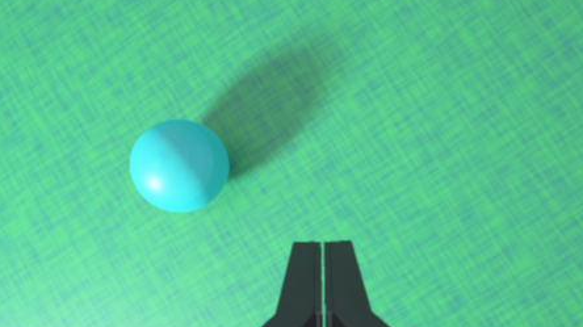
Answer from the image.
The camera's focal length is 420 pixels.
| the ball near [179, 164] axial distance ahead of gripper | 16.3cm. |
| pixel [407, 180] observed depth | 32.3cm. |
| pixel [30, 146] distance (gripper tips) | 34.9cm. |
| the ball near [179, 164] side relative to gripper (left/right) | Left. |
